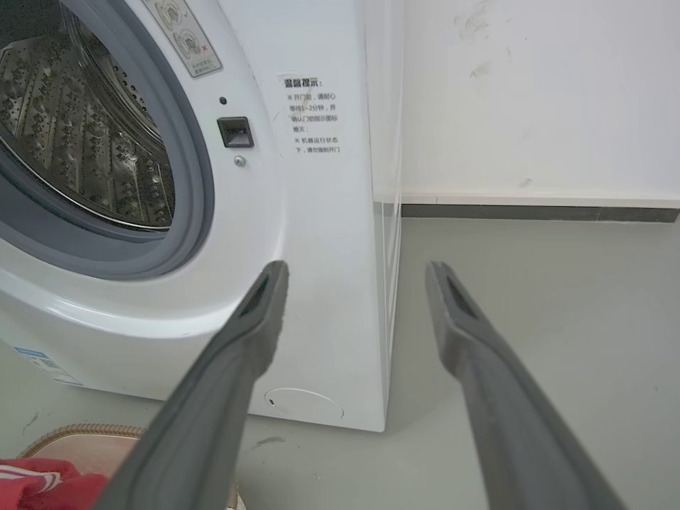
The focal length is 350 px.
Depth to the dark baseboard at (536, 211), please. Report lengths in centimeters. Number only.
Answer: 86.2
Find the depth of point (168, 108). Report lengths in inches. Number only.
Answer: 9.8
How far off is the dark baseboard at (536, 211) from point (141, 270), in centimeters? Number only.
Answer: 87.0
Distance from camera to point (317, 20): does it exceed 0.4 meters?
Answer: no
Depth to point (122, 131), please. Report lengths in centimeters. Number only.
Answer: 66.8
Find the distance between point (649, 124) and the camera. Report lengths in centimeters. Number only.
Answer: 67.7
